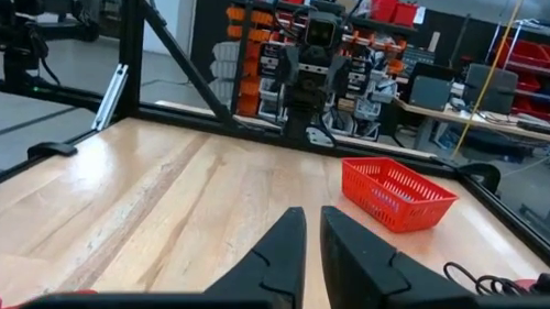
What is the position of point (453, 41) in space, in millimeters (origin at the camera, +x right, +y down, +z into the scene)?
(1456, -922, 2900)

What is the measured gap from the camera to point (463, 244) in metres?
0.43

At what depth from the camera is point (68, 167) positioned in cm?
41.1

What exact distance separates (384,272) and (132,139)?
0.50 metres

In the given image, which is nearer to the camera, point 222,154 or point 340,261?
point 340,261

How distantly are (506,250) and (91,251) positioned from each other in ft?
1.52

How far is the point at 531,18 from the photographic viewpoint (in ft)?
10.14

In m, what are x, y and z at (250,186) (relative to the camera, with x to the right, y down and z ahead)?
(-0.031, 0.041, 0.455)

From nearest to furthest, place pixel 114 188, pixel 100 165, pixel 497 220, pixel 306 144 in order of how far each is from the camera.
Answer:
pixel 114 188
pixel 100 165
pixel 497 220
pixel 306 144

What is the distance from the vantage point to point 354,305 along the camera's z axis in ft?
0.24

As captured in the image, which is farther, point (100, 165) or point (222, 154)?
point (222, 154)

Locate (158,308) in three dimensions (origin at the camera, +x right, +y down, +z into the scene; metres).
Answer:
(-0.012, 0.015, 0.035)

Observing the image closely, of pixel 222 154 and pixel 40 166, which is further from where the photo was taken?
pixel 222 154

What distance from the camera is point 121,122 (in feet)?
1.85

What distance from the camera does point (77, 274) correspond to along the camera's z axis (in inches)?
10.77

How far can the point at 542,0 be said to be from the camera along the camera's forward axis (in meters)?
3.05

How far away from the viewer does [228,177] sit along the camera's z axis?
1.525 ft

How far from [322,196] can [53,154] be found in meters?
0.34

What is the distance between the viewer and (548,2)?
304.0 cm

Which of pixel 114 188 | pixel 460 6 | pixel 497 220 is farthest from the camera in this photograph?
pixel 460 6

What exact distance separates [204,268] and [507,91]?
262.9cm

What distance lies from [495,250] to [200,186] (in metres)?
0.37
